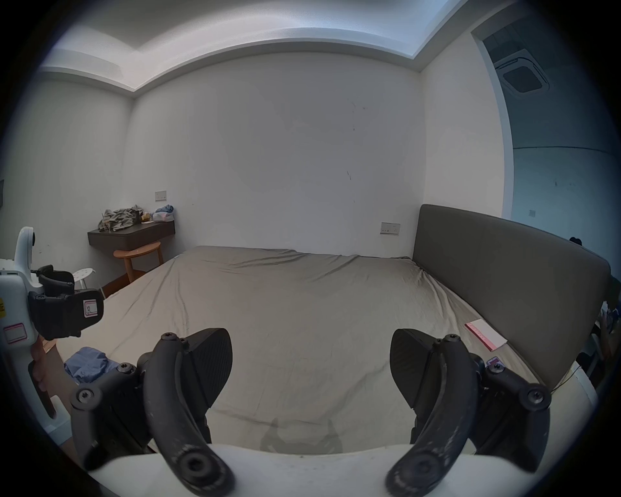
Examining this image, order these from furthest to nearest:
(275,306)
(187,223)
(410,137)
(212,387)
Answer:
(187,223), (410,137), (275,306), (212,387)

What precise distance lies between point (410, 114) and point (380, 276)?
142.2 cm

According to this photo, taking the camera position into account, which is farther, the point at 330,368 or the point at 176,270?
the point at 176,270

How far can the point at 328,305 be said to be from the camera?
0.816m

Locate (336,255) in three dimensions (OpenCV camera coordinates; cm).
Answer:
(21.3, 5.3, 150.8)

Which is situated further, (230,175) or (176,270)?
(230,175)

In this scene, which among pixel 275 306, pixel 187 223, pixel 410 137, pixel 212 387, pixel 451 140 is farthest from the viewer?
pixel 187 223

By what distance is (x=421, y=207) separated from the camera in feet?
4.415

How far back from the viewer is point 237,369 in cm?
44.6

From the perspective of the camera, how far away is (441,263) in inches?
41.60

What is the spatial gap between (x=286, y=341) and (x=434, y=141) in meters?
1.714

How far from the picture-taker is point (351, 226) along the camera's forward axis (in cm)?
146.9

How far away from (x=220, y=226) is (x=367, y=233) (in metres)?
1.272

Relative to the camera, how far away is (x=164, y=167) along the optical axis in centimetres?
133.1

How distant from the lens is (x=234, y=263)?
121.7 centimetres

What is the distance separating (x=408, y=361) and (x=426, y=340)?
16mm

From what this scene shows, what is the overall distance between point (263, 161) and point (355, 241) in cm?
100.1

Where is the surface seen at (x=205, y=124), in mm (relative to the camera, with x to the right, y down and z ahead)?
(-945, -1124, 1230)

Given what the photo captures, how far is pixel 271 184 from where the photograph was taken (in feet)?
4.562

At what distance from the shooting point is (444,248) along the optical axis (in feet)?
3.358

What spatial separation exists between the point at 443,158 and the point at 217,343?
160.5 cm

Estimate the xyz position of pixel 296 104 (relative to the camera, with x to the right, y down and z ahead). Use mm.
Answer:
(-114, -1178, 1193)

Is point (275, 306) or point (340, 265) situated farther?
point (340, 265)
